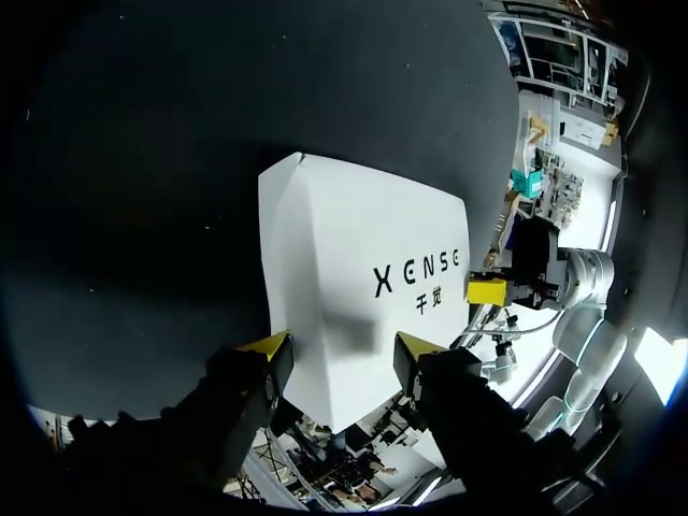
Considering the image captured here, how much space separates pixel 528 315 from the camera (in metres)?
3.379

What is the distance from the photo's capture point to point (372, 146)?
0.163 metres

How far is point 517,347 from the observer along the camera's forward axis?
3.467 meters

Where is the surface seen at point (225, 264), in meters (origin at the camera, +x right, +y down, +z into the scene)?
(-0.074, 0.007, 0.125)

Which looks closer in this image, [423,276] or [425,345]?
[425,345]

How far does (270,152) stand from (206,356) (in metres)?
0.150

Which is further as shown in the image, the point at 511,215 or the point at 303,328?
the point at 511,215

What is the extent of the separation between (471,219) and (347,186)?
0.359 m

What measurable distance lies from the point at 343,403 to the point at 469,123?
14.08 inches

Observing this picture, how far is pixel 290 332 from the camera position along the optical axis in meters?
0.119

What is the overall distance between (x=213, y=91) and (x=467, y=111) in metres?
0.308

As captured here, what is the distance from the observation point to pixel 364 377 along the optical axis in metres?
0.126

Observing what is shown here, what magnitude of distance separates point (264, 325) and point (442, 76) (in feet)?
1.005

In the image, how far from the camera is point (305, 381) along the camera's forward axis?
11.7 centimetres

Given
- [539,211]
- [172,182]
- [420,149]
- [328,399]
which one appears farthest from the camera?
[539,211]

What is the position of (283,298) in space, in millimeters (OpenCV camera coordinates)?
(-34, 25, 120)

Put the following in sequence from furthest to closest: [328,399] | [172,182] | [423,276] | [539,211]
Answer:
[539,211] > [423,276] > [328,399] > [172,182]

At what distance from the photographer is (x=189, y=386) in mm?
131

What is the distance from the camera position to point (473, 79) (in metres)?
0.224

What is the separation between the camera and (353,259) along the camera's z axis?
0.117 m

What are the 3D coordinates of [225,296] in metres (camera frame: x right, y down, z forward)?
(-0.079, 0.028, 0.132)

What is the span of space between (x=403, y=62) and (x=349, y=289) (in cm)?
19.5

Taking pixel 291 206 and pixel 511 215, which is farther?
pixel 511 215
